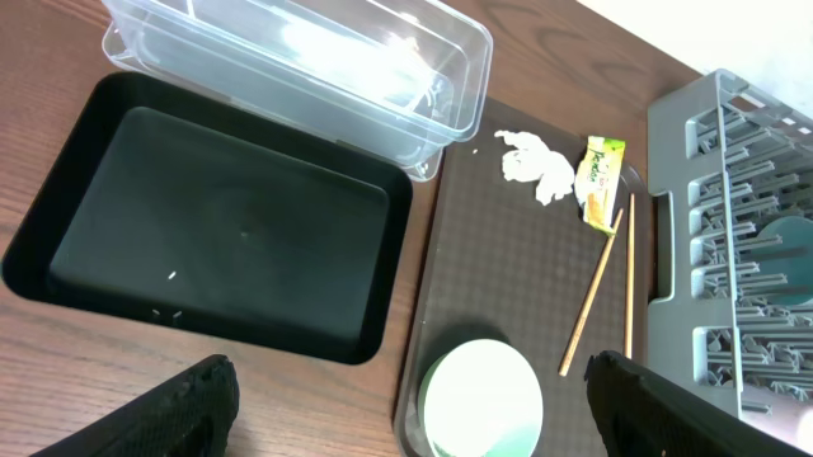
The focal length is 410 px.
<question>Planning a pinch grasp: is the yellow-green snack wrapper narrower than the 0.04m finger gap? True or false?</question>
<answer>false</answer>
<question>The yellow-green snack wrapper is how far from the camera? No need to be exact.</question>
<answer>about 0.52m</answer>
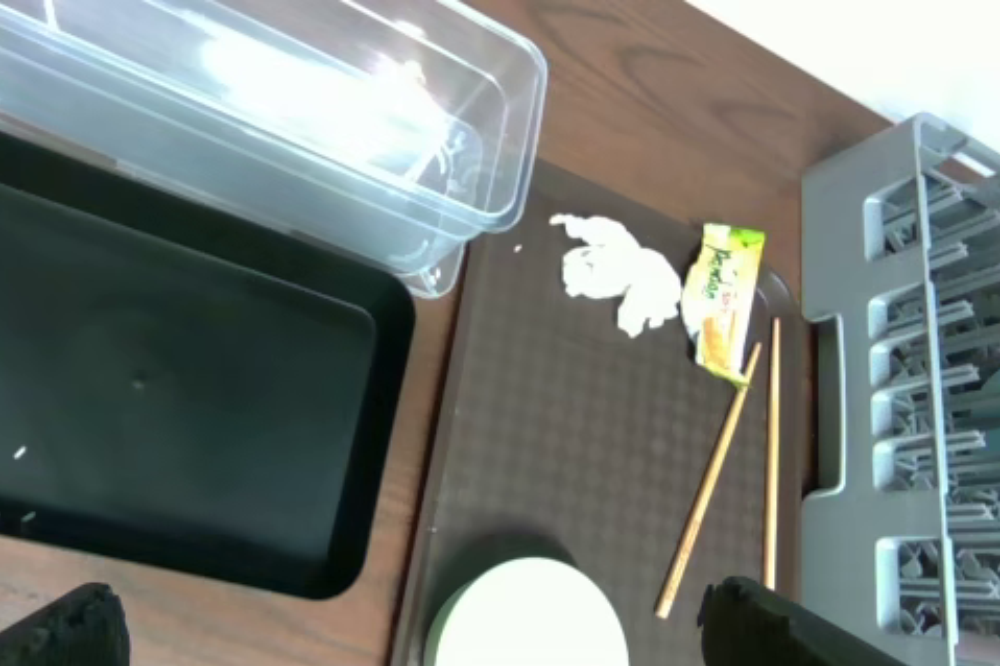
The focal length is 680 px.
<question>The yellow-green snack wrapper is how far from the camera? No need to be exact.</question>
<answer>about 0.52m</answer>
